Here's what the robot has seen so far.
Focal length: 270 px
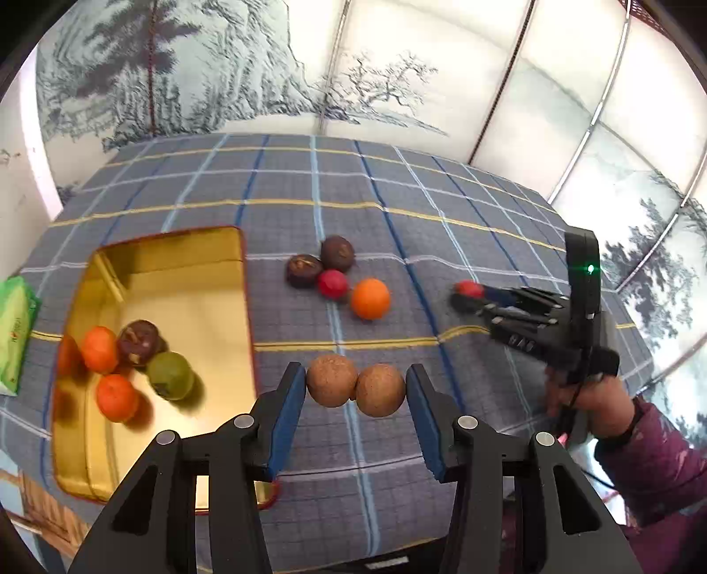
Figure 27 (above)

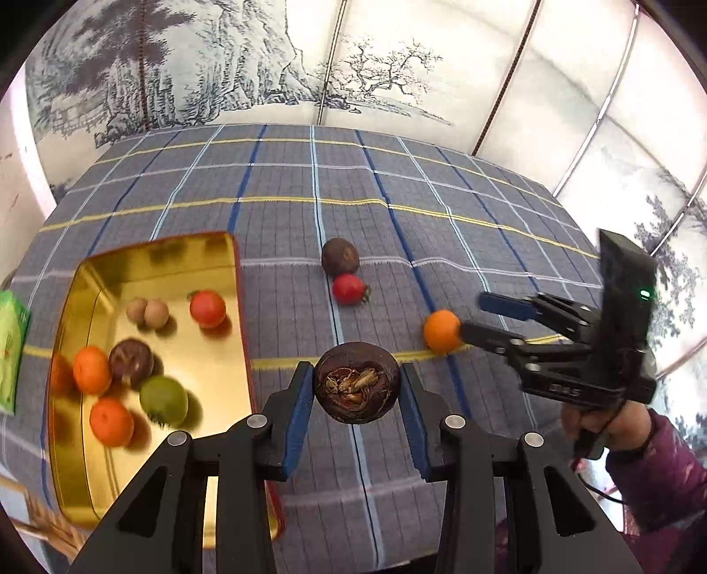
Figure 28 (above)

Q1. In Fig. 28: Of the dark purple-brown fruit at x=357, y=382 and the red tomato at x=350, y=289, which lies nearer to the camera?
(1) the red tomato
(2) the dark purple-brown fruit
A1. 2

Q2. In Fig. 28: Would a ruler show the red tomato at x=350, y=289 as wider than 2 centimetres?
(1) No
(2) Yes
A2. 2

